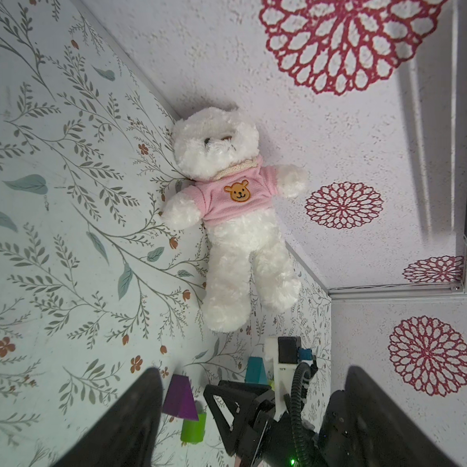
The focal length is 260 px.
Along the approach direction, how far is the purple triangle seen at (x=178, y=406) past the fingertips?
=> 12.9 cm.
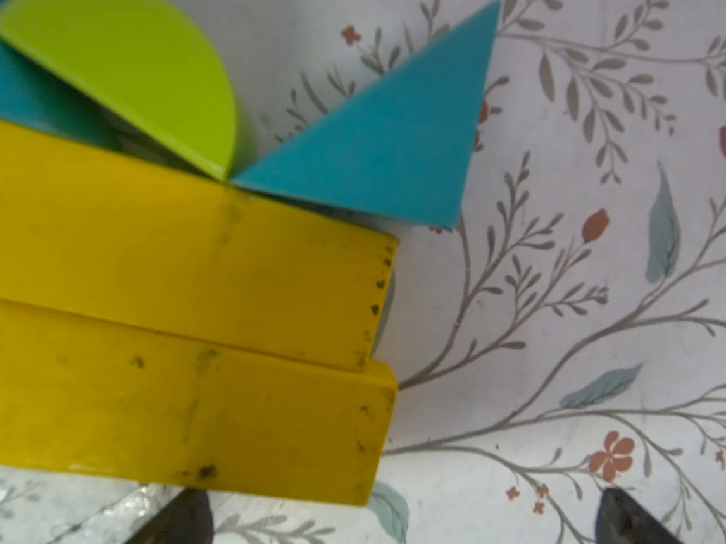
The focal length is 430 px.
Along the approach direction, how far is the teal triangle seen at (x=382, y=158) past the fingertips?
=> 1.4 cm.
